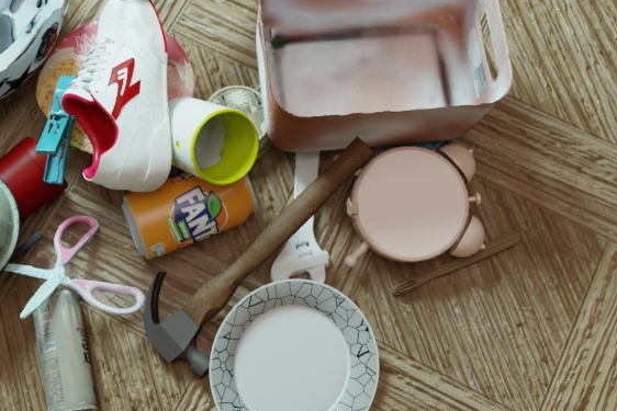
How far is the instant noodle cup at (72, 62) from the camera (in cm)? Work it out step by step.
Endpoints: (44, 114), (177, 40)
Real size: about 18.2 cm
Size in the image = sqrt((177 - 44)^2 + (114 - 40)^2) = 152 px
Focal length: about 1010 px
Depth = focal length * real size / size in the image = 1010 * 18.2 / 152 = 120.9 cm
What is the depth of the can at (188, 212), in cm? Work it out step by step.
Endpoints: (130, 231), (251, 186)
Real size: about 14.8 cm
Size in the image = sqrt((251 - 130)^2 + (231 - 186)^2) = 129 px
Depth = focal length * real size / size in the image = 1010 * 14.8 / 129 = 115.9 cm
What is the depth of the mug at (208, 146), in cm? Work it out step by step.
Endpoints: (171, 139), (259, 139)
Real size: about 9.7 cm
Size in the image = 259 - 171 = 88 px
Depth = focal length * real size / size in the image = 1010 * 9.7 / 88 = 111.3 cm
